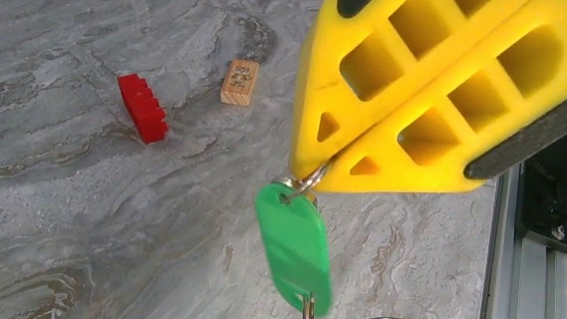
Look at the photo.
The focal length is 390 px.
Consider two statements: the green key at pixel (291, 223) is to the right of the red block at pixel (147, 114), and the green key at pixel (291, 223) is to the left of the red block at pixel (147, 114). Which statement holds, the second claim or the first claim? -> the first claim
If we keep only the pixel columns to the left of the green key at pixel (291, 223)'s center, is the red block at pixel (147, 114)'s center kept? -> yes
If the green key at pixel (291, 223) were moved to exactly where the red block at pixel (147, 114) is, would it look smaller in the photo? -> yes
